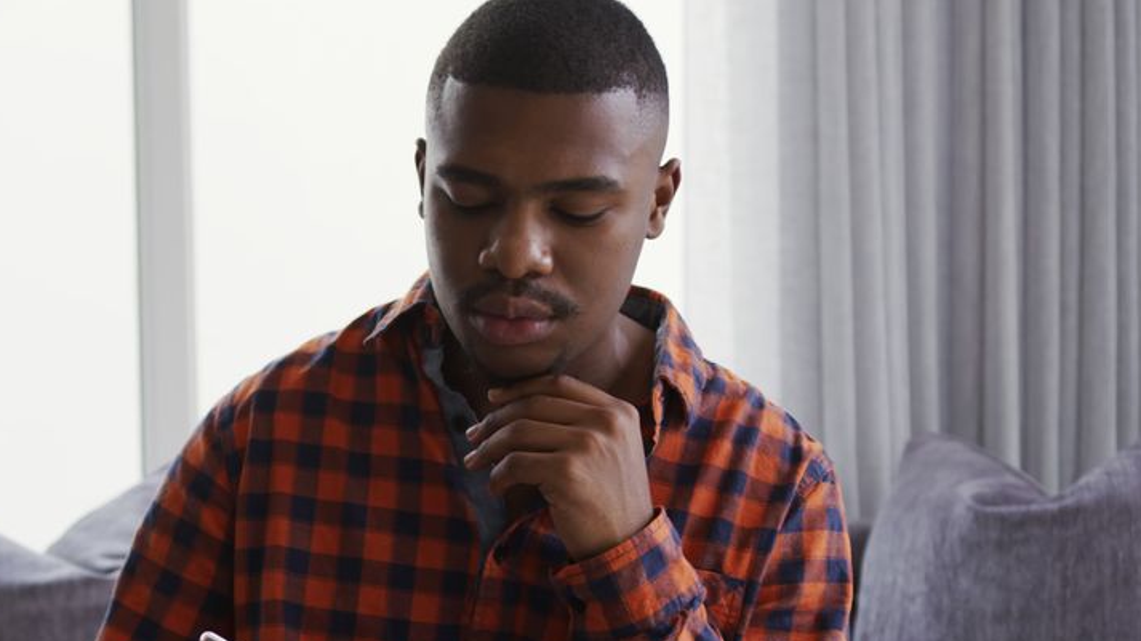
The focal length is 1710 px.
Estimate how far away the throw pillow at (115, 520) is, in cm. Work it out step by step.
Edge pixels: (52, 556), (169, 465)
True size: about 18.4 cm
Size in pixels = sqrt((169 - 52)^2 + (556 - 465)^2) = 148 px
Depth = focal length * true size / size in pixels = 1710 * 18.4 / 148 = 212.6 cm
